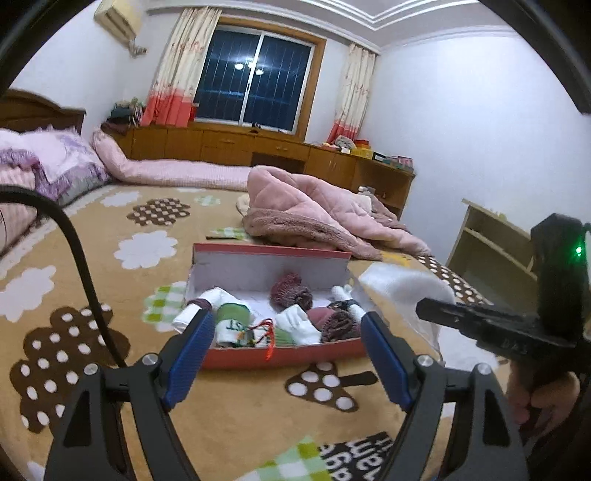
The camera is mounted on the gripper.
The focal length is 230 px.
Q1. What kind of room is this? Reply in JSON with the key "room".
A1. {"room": "bedroom"}

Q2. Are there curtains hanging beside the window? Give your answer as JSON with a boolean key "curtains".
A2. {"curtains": true}

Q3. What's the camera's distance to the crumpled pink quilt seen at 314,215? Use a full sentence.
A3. In camera coordinates, the crumpled pink quilt seen at 314,215 has a depth of 21.2 inches.

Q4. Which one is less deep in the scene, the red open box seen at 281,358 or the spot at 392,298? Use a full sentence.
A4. Depth-wise, of the red open box seen at 281,358 and the spot at 392,298, the nearer is the spot at 392,298.

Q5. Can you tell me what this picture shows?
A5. A gripper with blue-padded fingers faces an open box of rolled-up fabric items on a patterned bedspread, with a crumpled pink quilt behind it and a hand holding a black device at the right.

